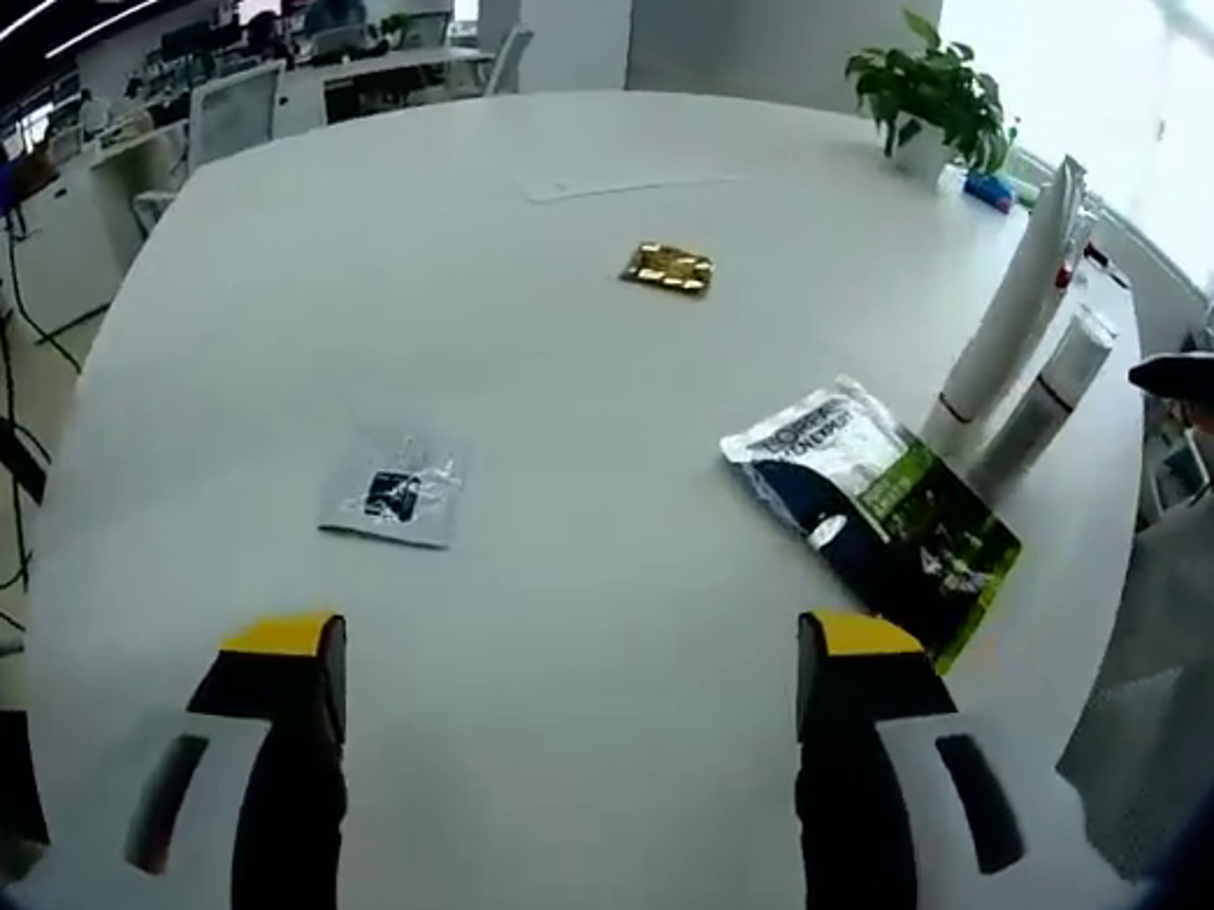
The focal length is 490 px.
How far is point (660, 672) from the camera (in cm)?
15.8
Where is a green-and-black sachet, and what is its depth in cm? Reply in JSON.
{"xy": [878, 514], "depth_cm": 20.1}
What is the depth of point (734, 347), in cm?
29.6
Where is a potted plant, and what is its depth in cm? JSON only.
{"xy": [936, 91], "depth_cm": 60.1}
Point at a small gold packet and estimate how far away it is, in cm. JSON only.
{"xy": [667, 268], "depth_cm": 35.7}
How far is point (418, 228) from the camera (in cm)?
39.9
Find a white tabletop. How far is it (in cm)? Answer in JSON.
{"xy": [518, 374], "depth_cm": 26.8}
